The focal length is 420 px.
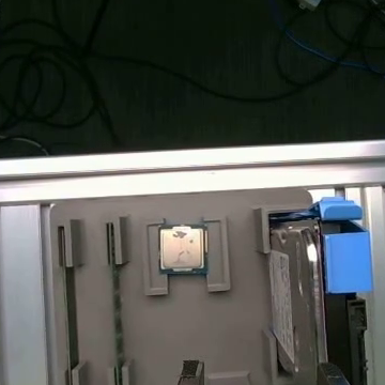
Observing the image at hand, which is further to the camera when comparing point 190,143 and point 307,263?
point 190,143

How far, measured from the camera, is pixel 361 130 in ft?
3.671

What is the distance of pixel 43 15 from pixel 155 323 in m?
1.109

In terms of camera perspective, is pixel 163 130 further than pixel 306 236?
Yes

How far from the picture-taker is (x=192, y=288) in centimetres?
32.6

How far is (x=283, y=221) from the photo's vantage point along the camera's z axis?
0.282 metres

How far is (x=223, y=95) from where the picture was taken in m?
1.147

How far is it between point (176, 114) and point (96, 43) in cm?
29.1

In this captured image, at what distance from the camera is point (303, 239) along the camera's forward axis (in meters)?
0.196

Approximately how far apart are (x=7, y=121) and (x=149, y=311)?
1014mm

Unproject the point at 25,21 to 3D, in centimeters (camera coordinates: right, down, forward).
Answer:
(-44.7, -45.9, 119.8)

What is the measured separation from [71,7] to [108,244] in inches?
41.90

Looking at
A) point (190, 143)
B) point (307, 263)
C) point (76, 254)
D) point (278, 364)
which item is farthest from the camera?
point (190, 143)

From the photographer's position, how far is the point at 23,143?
3.855ft

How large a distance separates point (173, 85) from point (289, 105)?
0.314 m

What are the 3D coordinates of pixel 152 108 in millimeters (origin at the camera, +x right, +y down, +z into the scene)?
(-105, -223, 1157)

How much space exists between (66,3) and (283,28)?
1.936ft

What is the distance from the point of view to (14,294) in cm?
33.9

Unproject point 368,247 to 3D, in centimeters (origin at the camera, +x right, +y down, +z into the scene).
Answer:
(7.6, 2.4, 17.7)

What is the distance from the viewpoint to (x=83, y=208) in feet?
1.099

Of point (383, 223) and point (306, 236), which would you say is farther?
point (383, 223)

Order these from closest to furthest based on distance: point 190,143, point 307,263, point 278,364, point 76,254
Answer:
point 307,263, point 278,364, point 76,254, point 190,143

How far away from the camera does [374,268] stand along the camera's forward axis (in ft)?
1.077
